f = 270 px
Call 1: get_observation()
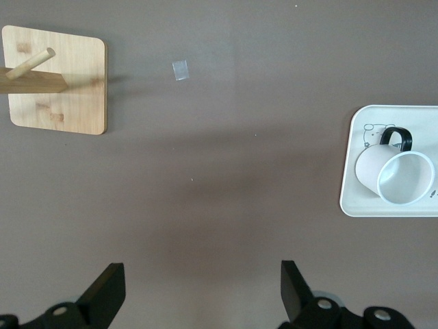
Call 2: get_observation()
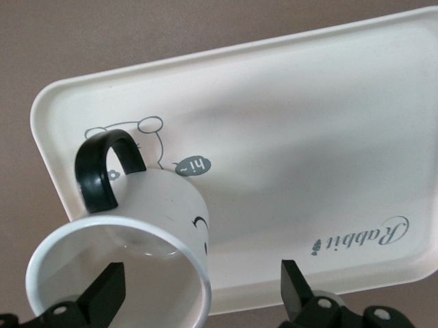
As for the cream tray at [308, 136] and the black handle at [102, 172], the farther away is the cream tray.
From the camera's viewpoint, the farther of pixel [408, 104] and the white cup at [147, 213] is pixel [408, 104].
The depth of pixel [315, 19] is 17.3 cm.
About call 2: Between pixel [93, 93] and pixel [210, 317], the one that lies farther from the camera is pixel [210, 317].
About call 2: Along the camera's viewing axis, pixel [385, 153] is 20.3 cm out.
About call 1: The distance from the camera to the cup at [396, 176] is 51.0 cm.
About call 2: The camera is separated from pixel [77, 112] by 18.9 cm.
